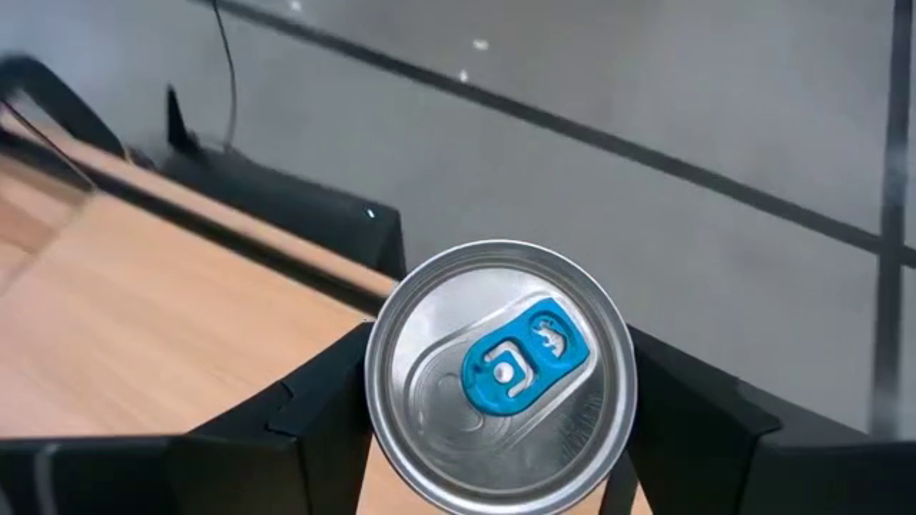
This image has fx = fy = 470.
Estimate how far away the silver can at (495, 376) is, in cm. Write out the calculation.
Physical size ≈ 5.0 cm
Edge pixels: (367, 376), (634, 376)
Size in pixels = 634 - 367 = 267 px
Distance from the camera = focal length * physical size / size in pixels = 470 * 5.0 / 267 = 8.8 cm
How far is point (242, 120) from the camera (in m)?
1.519
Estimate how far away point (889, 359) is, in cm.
126.3
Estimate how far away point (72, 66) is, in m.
1.596
